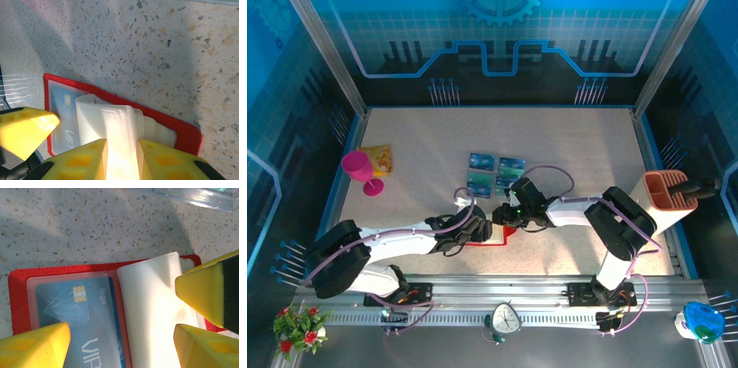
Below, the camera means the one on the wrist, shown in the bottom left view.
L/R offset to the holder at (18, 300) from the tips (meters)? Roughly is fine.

0.07 m to the left

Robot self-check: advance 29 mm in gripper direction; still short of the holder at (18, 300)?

No

